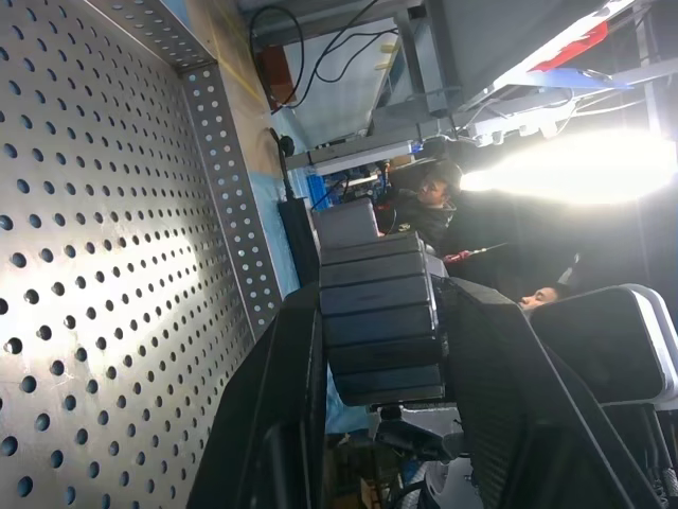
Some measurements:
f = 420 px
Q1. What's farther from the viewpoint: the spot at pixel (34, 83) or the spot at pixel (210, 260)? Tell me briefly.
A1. My answer is the spot at pixel (210, 260).

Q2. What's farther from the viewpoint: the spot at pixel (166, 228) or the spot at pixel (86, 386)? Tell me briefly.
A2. My answer is the spot at pixel (166, 228).

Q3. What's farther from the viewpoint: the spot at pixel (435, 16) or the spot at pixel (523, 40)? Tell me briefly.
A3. My answer is the spot at pixel (435, 16).

